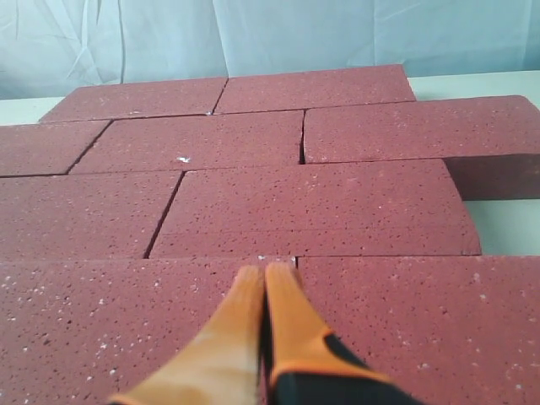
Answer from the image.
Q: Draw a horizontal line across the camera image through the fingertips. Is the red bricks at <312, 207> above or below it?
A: The red bricks at <312, 207> appears above the fingertips in the camera image.
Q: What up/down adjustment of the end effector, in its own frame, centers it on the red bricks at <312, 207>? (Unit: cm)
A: Shift 6.2 centimetres down.
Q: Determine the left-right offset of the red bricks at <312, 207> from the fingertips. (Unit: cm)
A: My estimate is 3.8 centimetres right.
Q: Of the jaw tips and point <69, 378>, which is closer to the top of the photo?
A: The jaw tips are closer to the top edge than point <69, 378>.
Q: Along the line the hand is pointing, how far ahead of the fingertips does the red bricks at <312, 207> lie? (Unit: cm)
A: Estimated 20.6 centimetres.
